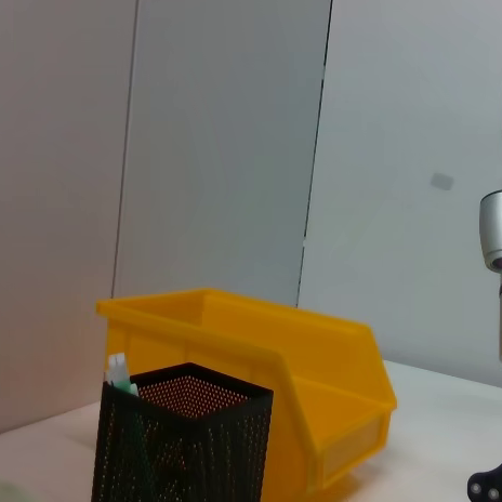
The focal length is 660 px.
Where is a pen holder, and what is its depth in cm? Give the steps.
Pixel: (187, 441)
Edge pixels: (98, 432), (267, 432)
Size in the image = 267 - 98 = 169 px
Real size ≈ 9.6 cm
Depth = focal length · real size / size in the image = 660 · 9.6 / 169 = 37.5 cm
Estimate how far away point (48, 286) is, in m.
0.576
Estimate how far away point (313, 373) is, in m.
0.583
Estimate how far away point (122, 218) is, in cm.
64.6
